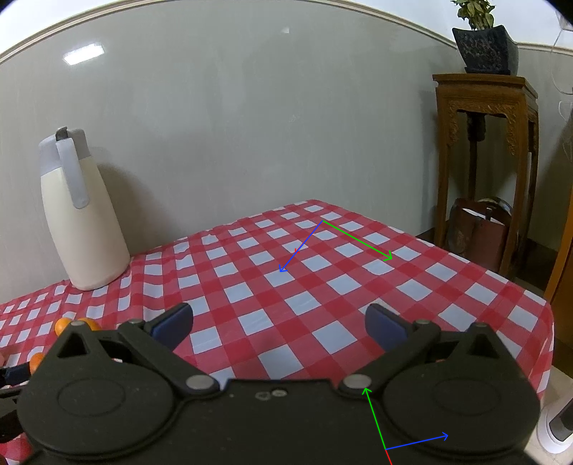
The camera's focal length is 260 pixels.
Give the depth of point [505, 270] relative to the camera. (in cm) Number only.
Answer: 60.0
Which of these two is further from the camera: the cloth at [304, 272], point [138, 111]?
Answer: point [138, 111]
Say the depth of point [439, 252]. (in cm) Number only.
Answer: 32.5
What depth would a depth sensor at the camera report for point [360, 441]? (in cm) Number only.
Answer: 3.8
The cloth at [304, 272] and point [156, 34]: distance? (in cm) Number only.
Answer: 54.0
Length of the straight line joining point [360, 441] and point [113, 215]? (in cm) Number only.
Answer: 47.4
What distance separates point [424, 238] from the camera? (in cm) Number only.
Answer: 92.7
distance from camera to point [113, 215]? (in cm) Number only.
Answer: 39.5
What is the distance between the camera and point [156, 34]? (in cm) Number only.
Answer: 37.3
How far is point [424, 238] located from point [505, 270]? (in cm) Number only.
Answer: 36.8
